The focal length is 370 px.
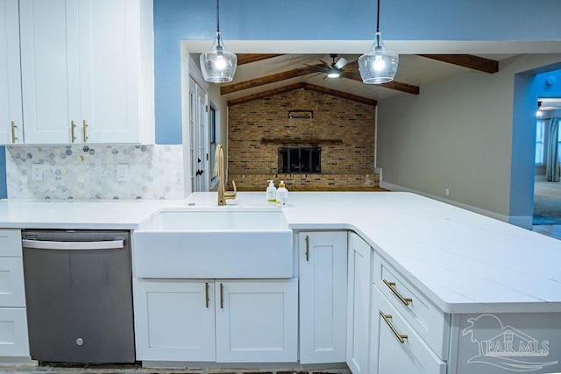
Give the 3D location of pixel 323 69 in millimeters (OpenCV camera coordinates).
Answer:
(771, -2131, 6715)

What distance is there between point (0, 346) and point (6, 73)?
61.1 inches

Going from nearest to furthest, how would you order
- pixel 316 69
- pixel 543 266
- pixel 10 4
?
1. pixel 543 266
2. pixel 10 4
3. pixel 316 69

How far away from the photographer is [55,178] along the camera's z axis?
2.54 m

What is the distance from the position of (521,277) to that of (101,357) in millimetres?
1933

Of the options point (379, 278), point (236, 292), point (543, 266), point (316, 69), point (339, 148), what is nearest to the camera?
point (543, 266)

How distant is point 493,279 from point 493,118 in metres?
5.64

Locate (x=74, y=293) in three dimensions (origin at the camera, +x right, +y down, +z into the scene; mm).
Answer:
(-1035, 539, 1864)

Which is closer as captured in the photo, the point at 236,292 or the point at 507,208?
the point at 236,292

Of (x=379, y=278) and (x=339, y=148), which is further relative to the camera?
(x=339, y=148)

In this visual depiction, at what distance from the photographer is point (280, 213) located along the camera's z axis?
2266mm

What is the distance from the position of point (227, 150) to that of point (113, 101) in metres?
8.35

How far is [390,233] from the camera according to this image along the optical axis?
62.7 inches

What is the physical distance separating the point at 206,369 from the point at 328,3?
7.78ft

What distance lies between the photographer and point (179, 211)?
2.29 m

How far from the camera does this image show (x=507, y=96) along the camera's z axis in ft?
18.1

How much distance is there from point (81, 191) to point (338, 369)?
2.01 m

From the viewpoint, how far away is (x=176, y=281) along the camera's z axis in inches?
72.4

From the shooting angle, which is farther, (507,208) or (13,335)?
(507,208)

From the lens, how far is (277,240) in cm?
179

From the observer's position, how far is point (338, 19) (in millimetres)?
2500

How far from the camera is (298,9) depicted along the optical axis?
98.0 inches

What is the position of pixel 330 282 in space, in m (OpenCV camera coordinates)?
(0.25, 0.48, 1.86)
